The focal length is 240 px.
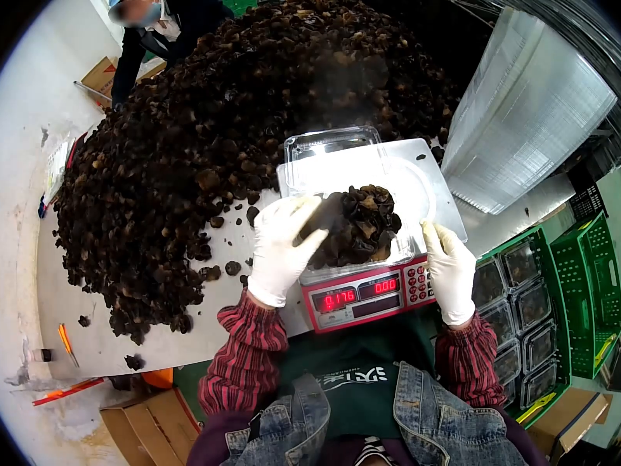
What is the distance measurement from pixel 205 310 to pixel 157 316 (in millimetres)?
127

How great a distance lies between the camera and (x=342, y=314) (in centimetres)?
39.4

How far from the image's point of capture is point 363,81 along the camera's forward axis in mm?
442

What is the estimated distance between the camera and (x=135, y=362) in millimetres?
447

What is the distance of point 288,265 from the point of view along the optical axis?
0.282 m

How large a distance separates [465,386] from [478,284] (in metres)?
0.364

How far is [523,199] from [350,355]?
63.6cm

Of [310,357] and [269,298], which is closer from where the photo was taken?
[269,298]

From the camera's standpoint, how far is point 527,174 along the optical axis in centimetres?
28.4

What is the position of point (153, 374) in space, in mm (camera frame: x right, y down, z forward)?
(-1108, 950, 1159)

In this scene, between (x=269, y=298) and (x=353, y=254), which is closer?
(x=269, y=298)

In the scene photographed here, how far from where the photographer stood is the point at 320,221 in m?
0.327

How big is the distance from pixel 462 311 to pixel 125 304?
72.0cm

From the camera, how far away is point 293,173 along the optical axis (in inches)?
15.89

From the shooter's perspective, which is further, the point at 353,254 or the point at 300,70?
the point at 300,70

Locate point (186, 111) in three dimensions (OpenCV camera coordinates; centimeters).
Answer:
(-29.9, -29.2, 46.3)

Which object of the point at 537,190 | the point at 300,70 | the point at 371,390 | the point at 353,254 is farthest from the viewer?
the point at 537,190

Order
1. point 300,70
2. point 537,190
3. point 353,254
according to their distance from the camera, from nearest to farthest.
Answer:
point 353,254 < point 300,70 < point 537,190

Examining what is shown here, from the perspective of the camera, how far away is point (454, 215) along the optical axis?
14.16 inches

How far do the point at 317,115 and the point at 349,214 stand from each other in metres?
0.308

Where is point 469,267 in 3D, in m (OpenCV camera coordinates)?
(0.199, 0.041, 0.249)

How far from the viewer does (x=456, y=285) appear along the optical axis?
0.801ft

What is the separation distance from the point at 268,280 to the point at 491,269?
24.08 inches
